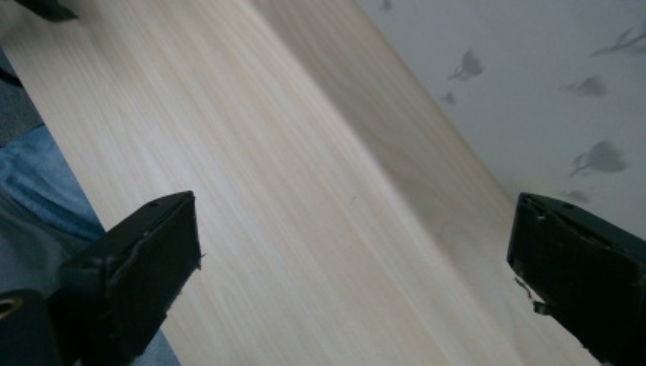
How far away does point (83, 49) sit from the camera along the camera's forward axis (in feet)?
1.094

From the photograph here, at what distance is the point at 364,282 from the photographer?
0.935 feet

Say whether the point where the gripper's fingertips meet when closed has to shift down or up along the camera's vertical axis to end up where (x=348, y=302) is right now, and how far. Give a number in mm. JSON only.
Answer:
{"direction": "down", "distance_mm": 96}

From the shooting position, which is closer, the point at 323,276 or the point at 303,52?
the point at 323,276

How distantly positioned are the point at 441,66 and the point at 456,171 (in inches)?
3.69

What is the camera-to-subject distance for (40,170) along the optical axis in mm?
335

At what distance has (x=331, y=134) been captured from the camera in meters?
0.308

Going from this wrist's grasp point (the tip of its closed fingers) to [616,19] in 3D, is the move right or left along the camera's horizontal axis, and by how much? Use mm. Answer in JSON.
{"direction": "right", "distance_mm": 115}

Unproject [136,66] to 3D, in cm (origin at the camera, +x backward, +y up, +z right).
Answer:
(-32.8, 11.6, -18.6)

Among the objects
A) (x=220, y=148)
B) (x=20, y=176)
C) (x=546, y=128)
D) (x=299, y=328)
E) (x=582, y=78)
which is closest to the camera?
(x=582, y=78)

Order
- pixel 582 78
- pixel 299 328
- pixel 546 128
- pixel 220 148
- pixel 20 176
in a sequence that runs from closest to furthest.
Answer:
pixel 582 78 → pixel 546 128 → pixel 299 328 → pixel 220 148 → pixel 20 176

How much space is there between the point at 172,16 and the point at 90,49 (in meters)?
0.090

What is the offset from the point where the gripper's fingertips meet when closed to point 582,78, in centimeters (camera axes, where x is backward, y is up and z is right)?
(-5.3, 5.9, 12.2)

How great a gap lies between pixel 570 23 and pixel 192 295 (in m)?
0.317

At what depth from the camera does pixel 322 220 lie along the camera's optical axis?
0.968ft

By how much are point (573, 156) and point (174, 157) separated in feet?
1.022

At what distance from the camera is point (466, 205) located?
0.961ft

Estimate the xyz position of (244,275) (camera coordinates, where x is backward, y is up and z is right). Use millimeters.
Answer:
(-289, -81, -68)

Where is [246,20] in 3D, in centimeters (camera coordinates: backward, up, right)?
(-33.2, 16.3, -7.7)

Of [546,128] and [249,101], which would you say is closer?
[546,128]

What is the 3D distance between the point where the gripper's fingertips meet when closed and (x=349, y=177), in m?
0.189

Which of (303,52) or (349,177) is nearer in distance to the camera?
(349,177)

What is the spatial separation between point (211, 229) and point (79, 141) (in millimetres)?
158

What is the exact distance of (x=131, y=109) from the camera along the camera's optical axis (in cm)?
32.0

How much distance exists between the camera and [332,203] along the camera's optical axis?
0.975ft

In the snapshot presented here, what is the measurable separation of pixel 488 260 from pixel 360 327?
0.407ft

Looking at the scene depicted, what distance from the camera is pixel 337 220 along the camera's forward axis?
0.295 metres
